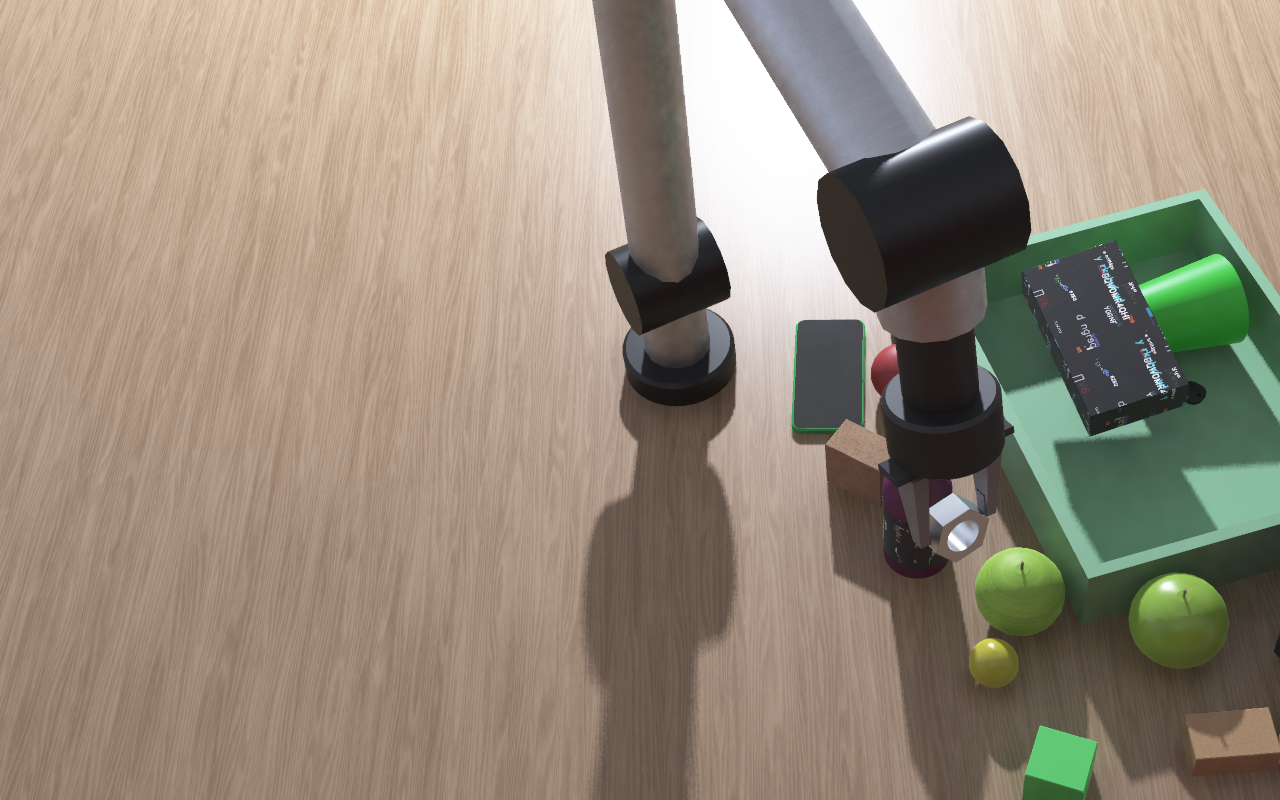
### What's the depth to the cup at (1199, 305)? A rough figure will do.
1.7 metres

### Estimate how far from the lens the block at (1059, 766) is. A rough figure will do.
1.4 metres

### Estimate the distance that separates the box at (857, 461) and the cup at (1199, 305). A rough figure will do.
0.4 metres

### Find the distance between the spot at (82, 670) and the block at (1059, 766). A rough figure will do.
0.9 metres

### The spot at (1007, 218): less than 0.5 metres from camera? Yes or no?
no

